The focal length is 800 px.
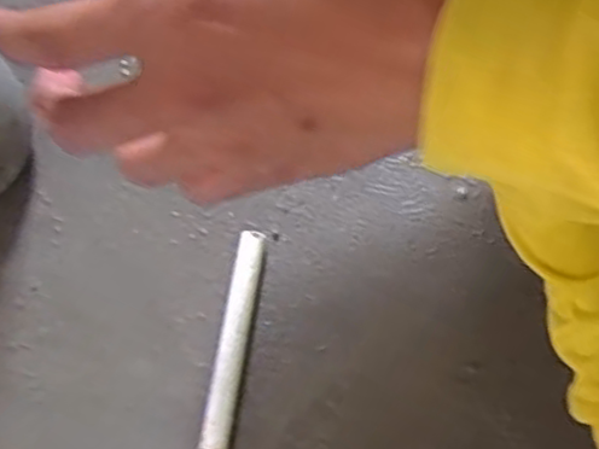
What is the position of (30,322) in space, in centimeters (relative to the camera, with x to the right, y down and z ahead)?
(-20.8, 7.6, 64.6)

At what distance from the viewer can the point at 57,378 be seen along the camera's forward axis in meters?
0.64

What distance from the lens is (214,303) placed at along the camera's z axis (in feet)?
2.14

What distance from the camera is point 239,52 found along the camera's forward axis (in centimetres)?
23.5

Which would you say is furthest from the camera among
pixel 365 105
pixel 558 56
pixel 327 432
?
pixel 327 432

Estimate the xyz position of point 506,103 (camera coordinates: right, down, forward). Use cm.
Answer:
(5.8, -3.4, 22.1)

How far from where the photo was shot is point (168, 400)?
632mm

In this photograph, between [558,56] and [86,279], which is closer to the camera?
[558,56]

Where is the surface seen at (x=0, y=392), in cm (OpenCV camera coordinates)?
(-22.7, 12.8, 63.5)

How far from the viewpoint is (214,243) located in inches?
26.21

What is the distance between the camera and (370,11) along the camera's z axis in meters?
0.23

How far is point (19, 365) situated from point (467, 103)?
1.675 feet

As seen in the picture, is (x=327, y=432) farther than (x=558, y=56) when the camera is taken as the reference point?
Yes

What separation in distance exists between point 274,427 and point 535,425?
0.658 feet

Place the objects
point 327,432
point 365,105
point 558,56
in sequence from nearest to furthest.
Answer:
point 558,56 → point 365,105 → point 327,432

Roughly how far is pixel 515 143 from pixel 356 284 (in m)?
0.44

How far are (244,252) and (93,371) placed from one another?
14.7cm

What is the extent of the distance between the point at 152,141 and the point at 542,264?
0.24 metres

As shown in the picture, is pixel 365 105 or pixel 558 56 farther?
pixel 365 105

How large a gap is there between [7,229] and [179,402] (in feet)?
0.69

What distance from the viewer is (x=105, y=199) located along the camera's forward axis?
67.0 cm

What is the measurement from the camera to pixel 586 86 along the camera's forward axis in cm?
21.2

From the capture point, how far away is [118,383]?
0.64 m
